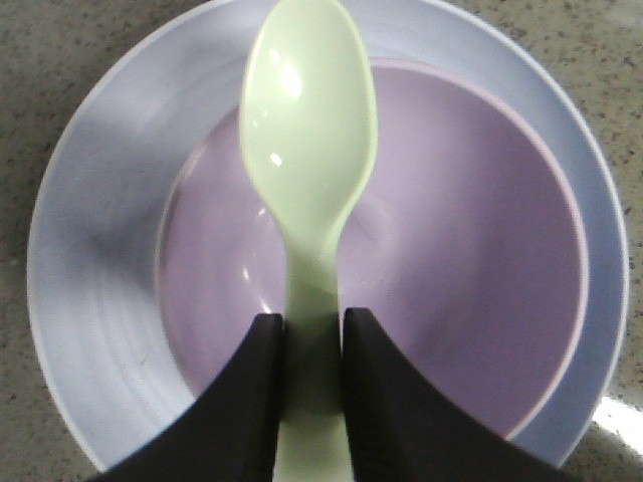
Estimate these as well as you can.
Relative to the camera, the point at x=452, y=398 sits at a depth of 18.1 centimetres.
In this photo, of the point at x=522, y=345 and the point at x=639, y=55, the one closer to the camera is the point at x=522, y=345.
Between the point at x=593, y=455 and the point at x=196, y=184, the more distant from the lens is the point at x=593, y=455.
